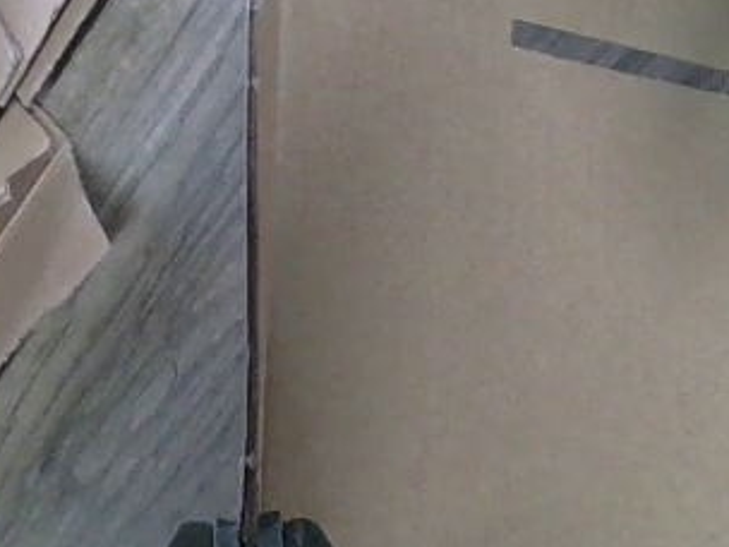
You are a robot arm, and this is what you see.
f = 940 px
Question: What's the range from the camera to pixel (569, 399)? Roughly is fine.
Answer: Around 6 inches.

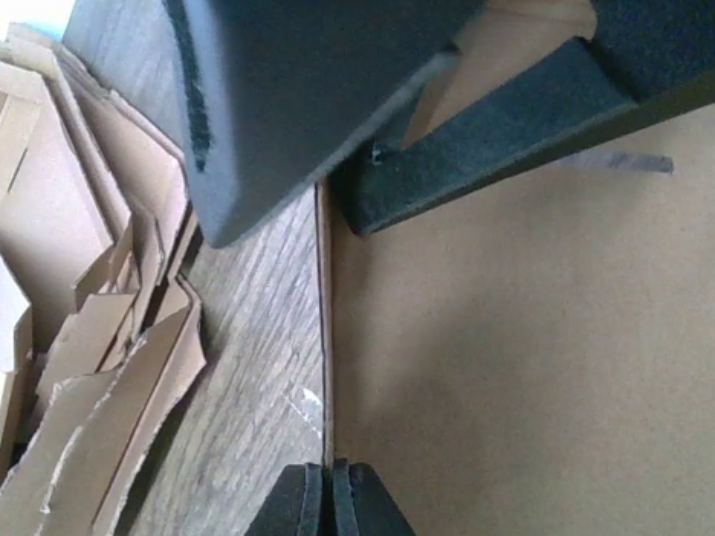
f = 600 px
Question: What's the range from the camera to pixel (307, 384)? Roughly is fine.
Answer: Around 11 inches.

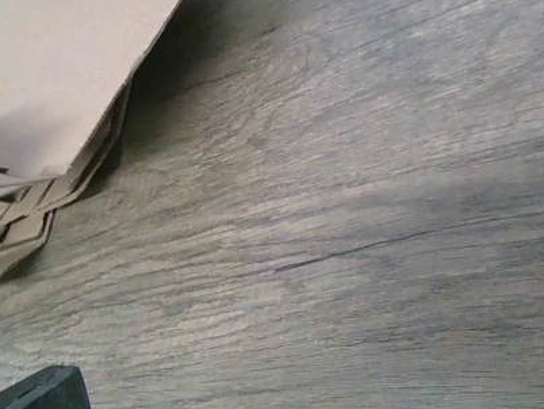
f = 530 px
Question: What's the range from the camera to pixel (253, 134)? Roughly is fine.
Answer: Around 12 inches.

